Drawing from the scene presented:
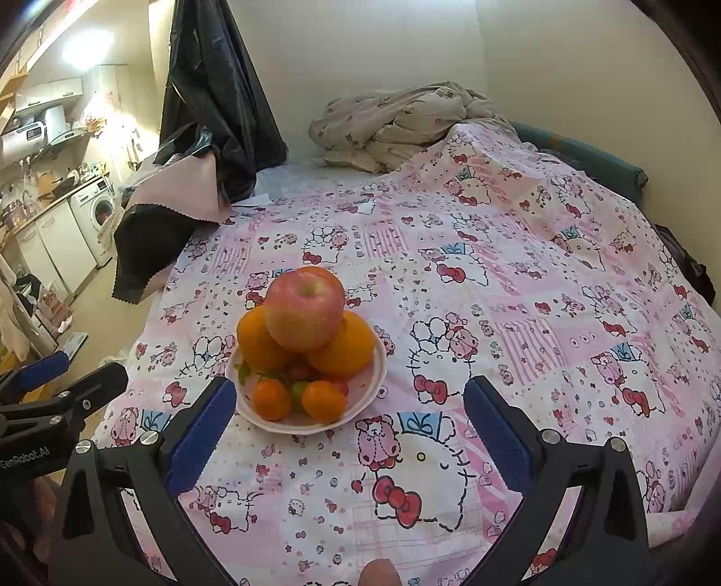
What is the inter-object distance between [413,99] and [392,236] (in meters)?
0.67

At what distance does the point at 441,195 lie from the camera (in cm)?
73.9

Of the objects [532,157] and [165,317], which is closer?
[165,317]

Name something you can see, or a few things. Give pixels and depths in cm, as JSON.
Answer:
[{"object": "crumpled blanket", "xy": [396, 121], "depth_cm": 85.6}, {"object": "white bowl", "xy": [374, 383], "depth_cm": 30.2}, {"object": "red apple", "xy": [304, 308], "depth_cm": 25.1}]

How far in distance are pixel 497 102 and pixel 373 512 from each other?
6.372 feet

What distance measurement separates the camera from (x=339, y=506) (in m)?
0.21

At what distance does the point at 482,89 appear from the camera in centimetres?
125.4

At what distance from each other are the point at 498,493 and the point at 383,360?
202mm

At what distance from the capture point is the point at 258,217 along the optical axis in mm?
714

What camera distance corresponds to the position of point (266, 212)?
775 mm

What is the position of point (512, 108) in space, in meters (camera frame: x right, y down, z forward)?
(0.933, -1.089, 1.097)

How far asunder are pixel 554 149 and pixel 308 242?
1.09m

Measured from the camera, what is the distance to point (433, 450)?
238 millimetres

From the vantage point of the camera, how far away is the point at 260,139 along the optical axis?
1.23 m

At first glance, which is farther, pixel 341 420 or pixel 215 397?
pixel 341 420

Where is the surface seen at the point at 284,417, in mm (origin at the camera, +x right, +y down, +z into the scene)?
(-69, 125, 273)

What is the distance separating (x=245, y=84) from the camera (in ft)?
3.39

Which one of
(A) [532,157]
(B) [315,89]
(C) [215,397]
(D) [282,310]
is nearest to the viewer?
(C) [215,397]
